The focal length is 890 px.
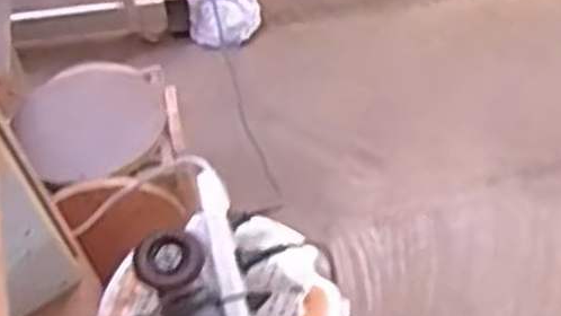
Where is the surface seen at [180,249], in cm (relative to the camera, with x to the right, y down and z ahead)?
(-12.4, 11.5, 111.7)

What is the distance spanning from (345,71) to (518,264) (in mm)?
671

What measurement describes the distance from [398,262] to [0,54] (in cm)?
87.1

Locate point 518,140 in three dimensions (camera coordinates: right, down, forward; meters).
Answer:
(0.512, -0.038, 1.882)

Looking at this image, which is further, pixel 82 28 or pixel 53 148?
pixel 82 28

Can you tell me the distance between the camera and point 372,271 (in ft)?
5.553

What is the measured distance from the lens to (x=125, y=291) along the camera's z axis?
121.3 centimetres

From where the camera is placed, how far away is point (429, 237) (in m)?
1.734

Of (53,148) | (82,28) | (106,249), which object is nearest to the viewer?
(106,249)

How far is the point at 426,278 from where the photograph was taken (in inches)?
65.93

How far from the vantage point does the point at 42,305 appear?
1.406 meters

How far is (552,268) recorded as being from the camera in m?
1.646

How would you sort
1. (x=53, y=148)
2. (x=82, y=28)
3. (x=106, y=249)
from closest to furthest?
(x=106, y=249) < (x=53, y=148) < (x=82, y=28)

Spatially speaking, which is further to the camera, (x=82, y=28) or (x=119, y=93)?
(x=82, y=28)

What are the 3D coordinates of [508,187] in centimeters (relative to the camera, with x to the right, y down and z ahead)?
(46.9, 6.1, 179.8)

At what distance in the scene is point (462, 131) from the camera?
193.0 centimetres

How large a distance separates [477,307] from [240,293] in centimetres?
66.5

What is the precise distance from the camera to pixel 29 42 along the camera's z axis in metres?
2.086

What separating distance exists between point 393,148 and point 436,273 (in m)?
0.349

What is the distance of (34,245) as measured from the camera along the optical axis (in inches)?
50.35

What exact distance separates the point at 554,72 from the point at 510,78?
0.101 m

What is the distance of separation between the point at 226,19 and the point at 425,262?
0.875m
